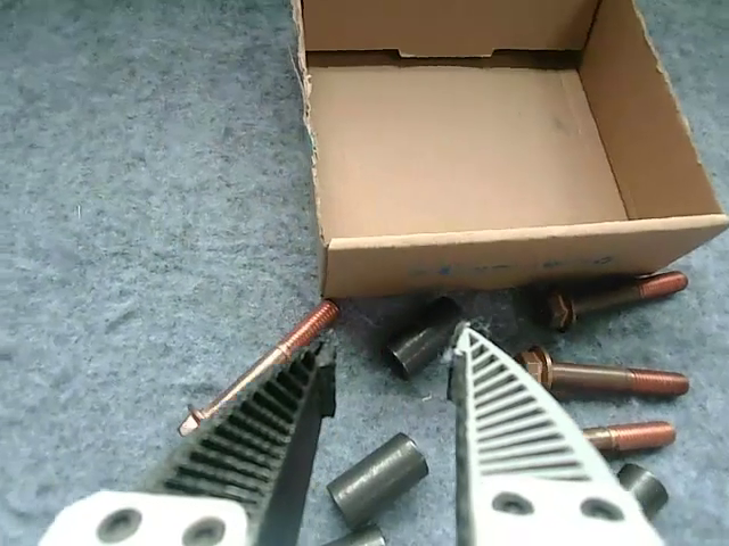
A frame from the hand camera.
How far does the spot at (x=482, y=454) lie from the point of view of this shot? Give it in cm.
About 8.7 cm from the camera.
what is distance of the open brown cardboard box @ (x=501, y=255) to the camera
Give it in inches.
It's roughly 7.5 in from the lens.
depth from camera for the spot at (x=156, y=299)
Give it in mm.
That's 210 mm.
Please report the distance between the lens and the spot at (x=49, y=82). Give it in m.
Somewhere near 0.244 m.
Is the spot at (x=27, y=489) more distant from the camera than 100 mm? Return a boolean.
true
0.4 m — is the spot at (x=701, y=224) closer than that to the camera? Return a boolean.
true
